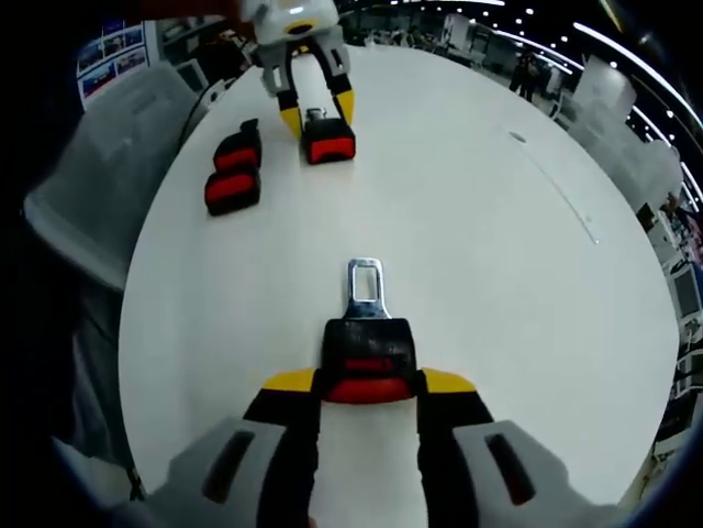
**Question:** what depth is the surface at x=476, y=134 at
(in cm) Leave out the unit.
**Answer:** 29.2

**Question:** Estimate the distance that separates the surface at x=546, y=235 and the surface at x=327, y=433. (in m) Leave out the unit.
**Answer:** 0.274

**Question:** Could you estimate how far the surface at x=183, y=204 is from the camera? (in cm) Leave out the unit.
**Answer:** 19.1

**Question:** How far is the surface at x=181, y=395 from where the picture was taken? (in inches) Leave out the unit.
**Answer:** 4.2

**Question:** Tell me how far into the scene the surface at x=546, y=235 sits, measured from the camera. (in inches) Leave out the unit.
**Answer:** 7.6

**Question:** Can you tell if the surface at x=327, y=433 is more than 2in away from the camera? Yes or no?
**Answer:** Yes

